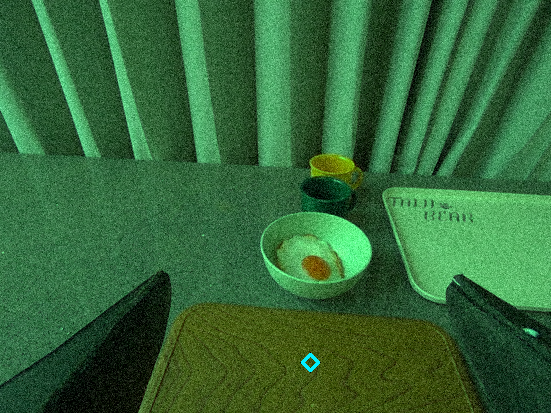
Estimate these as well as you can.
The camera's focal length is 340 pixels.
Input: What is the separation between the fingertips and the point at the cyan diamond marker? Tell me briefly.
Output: Close to 24.7 cm.
